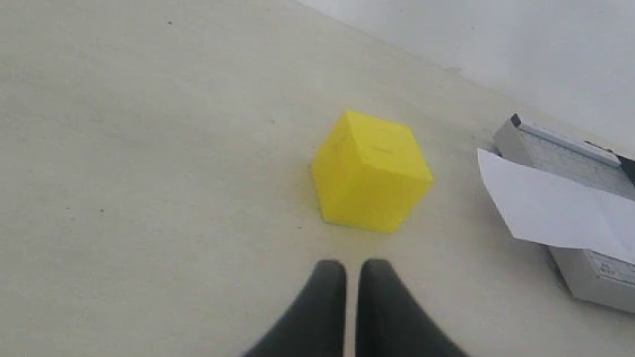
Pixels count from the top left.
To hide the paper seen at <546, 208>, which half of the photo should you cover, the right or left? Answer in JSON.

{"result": "right"}

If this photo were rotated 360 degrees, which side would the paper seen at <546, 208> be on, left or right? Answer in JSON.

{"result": "right"}

